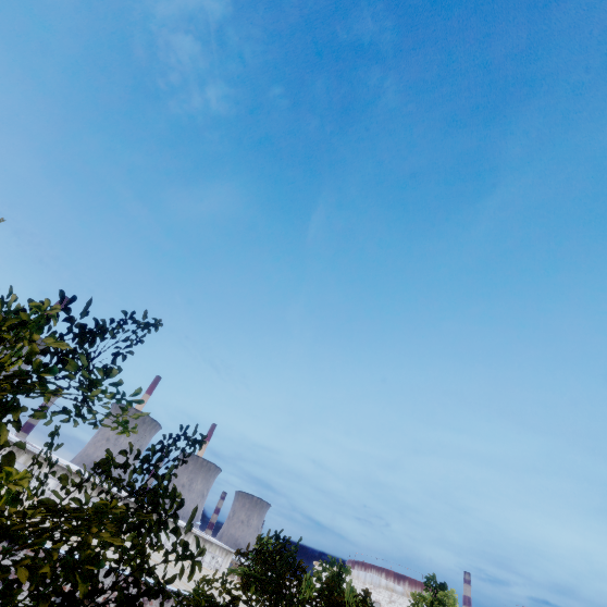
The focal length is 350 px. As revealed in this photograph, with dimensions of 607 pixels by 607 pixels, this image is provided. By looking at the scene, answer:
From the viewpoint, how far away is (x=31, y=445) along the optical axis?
92.9 ft

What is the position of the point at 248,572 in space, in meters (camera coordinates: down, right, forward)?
(7.50, -1.56, 9.76)

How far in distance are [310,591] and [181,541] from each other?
9.13m

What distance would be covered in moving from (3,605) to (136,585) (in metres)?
1.23

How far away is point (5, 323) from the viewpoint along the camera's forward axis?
125 inches

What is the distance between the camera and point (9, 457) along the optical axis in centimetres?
300

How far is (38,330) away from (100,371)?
1356 millimetres

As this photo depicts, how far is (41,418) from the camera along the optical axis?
15.7ft

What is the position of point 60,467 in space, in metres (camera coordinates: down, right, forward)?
(13.56, -20.23, 28.52)

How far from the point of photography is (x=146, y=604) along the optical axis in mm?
11071

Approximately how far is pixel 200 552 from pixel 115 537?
0.75m

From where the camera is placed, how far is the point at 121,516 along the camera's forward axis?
252 centimetres

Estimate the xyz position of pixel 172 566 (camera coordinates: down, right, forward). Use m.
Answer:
(11.62, -5.85, 15.41)

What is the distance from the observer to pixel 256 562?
10.7 m

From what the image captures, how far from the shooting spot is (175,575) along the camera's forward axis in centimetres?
312

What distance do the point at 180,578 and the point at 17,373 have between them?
2.30m

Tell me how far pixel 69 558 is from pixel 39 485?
3167 mm

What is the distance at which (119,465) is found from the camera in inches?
198
